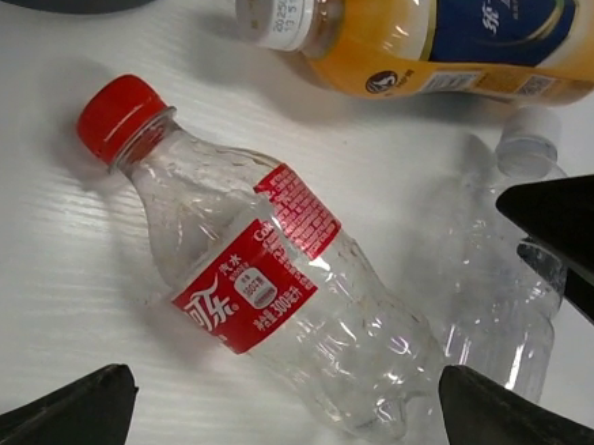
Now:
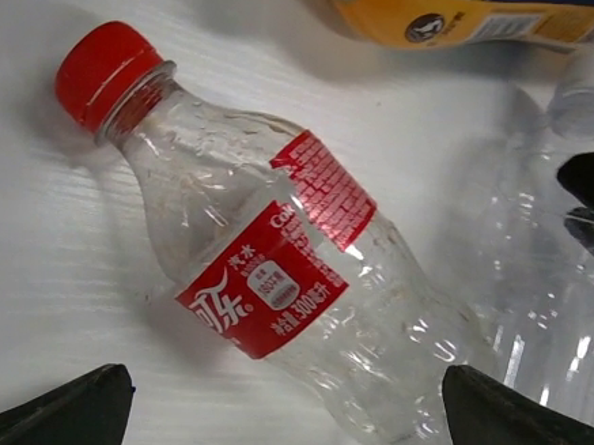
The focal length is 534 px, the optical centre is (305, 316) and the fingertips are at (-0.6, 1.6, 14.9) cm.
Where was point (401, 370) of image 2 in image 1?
[361, 360]
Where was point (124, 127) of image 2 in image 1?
[133, 159]
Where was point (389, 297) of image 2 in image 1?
[351, 299]
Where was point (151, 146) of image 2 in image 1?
[153, 175]
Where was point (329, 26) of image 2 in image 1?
[304, 78]
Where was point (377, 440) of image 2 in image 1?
[344, 424]
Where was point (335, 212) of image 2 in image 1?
[306, 229]
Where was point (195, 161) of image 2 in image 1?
[191, 187]
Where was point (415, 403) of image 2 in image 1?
[373, 390]
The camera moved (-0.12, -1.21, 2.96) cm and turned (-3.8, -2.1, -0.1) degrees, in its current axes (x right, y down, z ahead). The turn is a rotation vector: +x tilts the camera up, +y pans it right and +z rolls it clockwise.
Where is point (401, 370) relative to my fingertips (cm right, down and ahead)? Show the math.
Match in image 1: (361, 360)
Lens distortion: small
With the camera's turn undone = (361, 360) rotated by (3.8, 2.1, 0.1) degrees = (381, 325)
Disparity in y = 325 - 370 = -45 px
Pixels from centre = 325 - 316 = 9 px
Depth = (focal length * move down - pixels from centre * move ahead) / disparity = (534 * (-1.21) - 9 * 2.96) / (-45) = (-646.14 - 26.64) / (-45) = -672.78 / (-45) = 15.0 cm
Right of the camera = (x - centre x) * depth / focal length = (401 - 305) * 15.0 / 534 = 2.7 cm
Down from the camera = (y - centre y) * depth / focal length = (370 - 316) * 15.0 / 534 = 1.5 cm
Offset = (right, down, depth) - fingertips = (2.7, 1.5, 15.0) - (-0.6, 1.6, 14.9) = (3.3, -0.1, 0.1) cm
Between the fingers? maybe
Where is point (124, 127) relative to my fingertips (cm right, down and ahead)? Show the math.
Match in image 1: (133, 159)
Lens distortion: small
With the camera's turn undone = (133, 159) rotated by (3.8, 2.1, 0.1) degrees = (151, 121)
Disparity in x = 151 - 124 = 27 px
Pixels from centre = 151 - 305 = -154 px
Depth = (focal length * move right - pixels from centre * move ahead) / disparity = (534 * (-0.12) - (-154) * 2.96) / 27 = (-64.08 - (-455.84)) / 27 = 391.76 / 27 = 14.5 cm
Right of the camera = (x - centre x) * depth / focal length = (124 - 305) * 14.5 / 534 = -4.9 cm
Down from the camera = (y - centre y) * depth / focal length = (127 - 316) * 14.5 / 534 = -5.1 cm
Offset = (right, down, depth) - fingertips = (-4.9, -5.1, 14.5) - (-0.6, 1.6, 14.9) = (-4.3, -6.7, -0.4) cm
Between the fingers? no
